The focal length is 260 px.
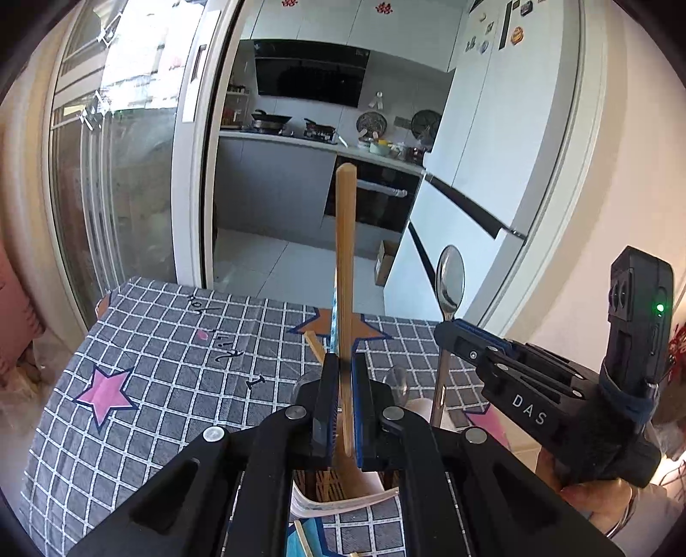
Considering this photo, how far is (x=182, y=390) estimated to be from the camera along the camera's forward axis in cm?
30.8

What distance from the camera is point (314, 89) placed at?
1673 millimetres

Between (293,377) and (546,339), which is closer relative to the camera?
(293,377)

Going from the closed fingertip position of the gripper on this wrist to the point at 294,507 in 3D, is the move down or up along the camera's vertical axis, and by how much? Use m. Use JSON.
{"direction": "down", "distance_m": 0.195}

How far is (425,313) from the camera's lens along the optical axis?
2.898 ft

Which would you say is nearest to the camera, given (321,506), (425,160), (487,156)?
(321,506)

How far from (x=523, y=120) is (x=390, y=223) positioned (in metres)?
1.466

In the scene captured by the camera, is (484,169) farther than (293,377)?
Yes

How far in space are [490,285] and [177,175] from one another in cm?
70.3

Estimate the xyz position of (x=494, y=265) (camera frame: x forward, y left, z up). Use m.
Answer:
(0.536, -0.338, 0.063)

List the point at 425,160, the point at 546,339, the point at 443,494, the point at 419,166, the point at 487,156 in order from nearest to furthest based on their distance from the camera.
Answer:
1. the point at 443,494
2. the point at 546,339
3. the point at 487,156
4. the point at 425,160
5. the point at 419,166

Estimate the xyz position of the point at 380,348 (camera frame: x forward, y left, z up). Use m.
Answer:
(0.483, -0.064, -0.103)

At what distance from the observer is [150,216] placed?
0.470 m

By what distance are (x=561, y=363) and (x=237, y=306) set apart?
1.657 feet

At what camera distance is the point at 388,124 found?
6.163 ft

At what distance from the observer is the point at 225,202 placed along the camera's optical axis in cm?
180.5

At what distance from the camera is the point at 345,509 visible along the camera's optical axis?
220 millimetres

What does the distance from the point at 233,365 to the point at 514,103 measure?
0.860 metres

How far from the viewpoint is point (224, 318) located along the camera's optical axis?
0.452m

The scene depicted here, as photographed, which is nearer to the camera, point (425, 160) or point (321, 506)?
point (321, 506)

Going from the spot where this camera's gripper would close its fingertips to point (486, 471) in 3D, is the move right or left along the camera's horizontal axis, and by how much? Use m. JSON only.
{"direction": "right", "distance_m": 0.037}

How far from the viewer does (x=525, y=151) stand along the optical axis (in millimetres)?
428

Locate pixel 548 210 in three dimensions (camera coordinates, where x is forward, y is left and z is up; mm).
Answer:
(358, -366, 150)

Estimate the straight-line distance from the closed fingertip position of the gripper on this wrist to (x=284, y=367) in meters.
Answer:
0.292

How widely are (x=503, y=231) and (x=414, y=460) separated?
0.589m

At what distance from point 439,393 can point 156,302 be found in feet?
1.678

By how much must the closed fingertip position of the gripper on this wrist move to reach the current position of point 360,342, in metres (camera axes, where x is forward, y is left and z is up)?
(0.355, -0.027, -0.057)
